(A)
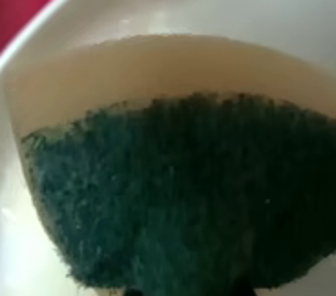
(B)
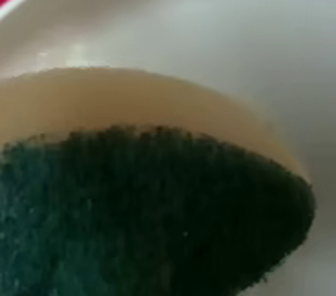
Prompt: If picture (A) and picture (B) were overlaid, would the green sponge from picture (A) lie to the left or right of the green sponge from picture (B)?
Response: right

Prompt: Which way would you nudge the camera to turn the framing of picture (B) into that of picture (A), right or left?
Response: left

